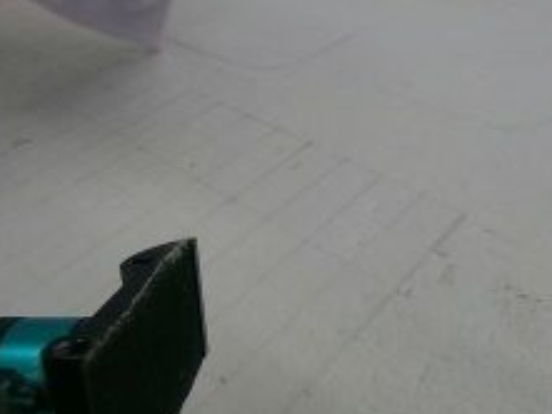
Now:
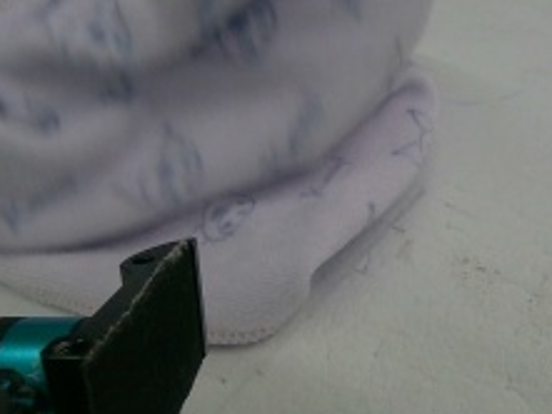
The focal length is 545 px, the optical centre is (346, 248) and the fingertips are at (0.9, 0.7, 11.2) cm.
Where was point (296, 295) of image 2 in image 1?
[341, 316]
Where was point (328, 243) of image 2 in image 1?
[368, 264]
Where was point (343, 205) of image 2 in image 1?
[386, 228]
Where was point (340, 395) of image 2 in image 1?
out of view
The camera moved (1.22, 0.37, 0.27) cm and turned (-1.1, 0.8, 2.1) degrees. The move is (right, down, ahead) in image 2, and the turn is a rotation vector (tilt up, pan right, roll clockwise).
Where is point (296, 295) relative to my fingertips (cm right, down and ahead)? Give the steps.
Same point in image 1: (341, 316)
Lens distortion: small
Corrected for the turn = (341, 316) rotated by (1.1, -0.8, -2.1) degrees = (336, 306)
Parallax in x = 336 − 296 = 40 px
Pixels from centre = 336 − 346 = -10 px
Depth = (focal length × move right − pixels from centre × move ahead) ÷ parallax = (545 × 1.22 − (-10) × 0.27) ÷ 40 = (664.9 − (-2.7)) ÷ 40 = 667.6 ÷ 40 = 16.7 cm
Right of the camera = (x − centre x) × depth ÷ focal length = (296 − 346) × 16.7 ÷ 545 = -1.5 cm
Down from the camera = (y − centre y) × depth ÷ focal length = (295 − 248) × 16.7 ÷ 545 = 1.4 cm
From the fingertips = (right, down, depth) − fingertips = (-1.5, 1.4, 16.7) − (0.9, 0.7, 11.2) = (-2.4, 0.7, 5.5) cm
Between the fingers? no
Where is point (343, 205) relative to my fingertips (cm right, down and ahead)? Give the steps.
Same point in image 1: (386, 228)
Lens distortion: small
Corrected for the turn = (386, 228) rotated by (1.1, -0.8, -2.1) degrees = (377, 216)
Parallax in x = 377 − 343 = 34 px
Pixels from centre = 377 − 346 = 31 px
Depth = (focal length × move right − pixels from centre × move ahead) ÷ parallax = (545 × 1.22 − 31 × 0.27) ÷ 34 = (664.9 − 8.37) ÷ 34 = 656.53 ÷ 34 = 19.3 cm
Right of the camera = (x − centre x) × depth ÷ focal length = (343 − 346) × 19.3 ÷ 545 = -0.1 cm
Down from the camera = (y − centre y) × depth ÷ focal length = (205 − 248) × 19.3 ÷ 545 = -1.5 cm
From the fingertips = (right, down, depth) − fingertips = (-0.1, -1.5, 19.3) − (0.9, 0.7, 11.2) = (-1.0, -2.2, 8.1) cm
Between the fingers? no
